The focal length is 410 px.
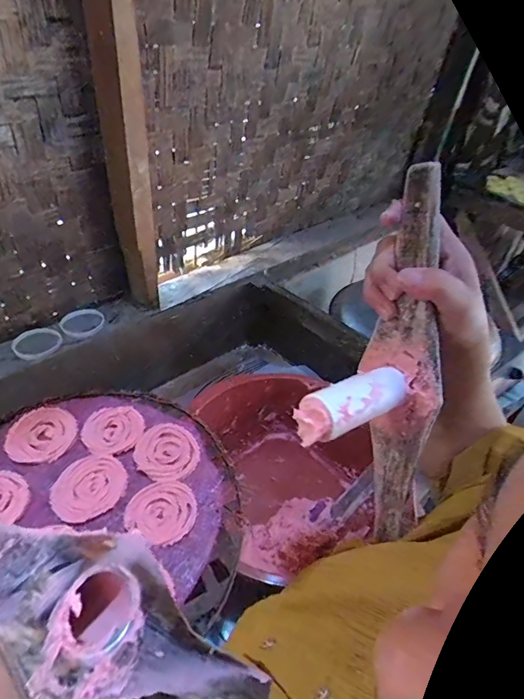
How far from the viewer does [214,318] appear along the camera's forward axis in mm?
987

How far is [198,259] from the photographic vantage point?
1.11 metres

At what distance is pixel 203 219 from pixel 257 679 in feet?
3.18

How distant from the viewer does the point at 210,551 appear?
17.73 inches

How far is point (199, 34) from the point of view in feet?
2.49

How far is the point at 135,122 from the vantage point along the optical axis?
669 millimetres

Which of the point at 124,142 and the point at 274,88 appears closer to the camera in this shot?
the point at 124,142

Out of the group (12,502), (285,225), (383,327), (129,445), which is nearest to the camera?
(383,327)

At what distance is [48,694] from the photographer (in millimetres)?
177

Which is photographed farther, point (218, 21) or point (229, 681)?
point (218, 21)

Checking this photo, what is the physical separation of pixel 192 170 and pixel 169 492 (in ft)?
2.38

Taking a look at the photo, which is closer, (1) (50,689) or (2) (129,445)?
(1) (50,689)

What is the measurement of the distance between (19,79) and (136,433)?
1.790 feet

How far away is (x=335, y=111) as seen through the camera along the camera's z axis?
1.09 meters

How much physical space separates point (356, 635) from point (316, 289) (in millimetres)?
1053

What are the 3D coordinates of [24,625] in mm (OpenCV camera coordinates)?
(-102, 118, 177)

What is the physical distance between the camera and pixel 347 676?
10.38 inches

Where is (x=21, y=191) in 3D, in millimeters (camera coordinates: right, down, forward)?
(-406, -267, 698)

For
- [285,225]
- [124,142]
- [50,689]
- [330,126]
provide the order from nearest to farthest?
[50,689]
[124,142]
[330,126]
[285,225]

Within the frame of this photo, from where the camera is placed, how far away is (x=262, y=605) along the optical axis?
358 millimetres

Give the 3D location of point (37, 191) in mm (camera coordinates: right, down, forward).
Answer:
(-391, -274, 716)

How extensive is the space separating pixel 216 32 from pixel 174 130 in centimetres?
18.6

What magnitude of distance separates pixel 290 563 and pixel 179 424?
248 mm
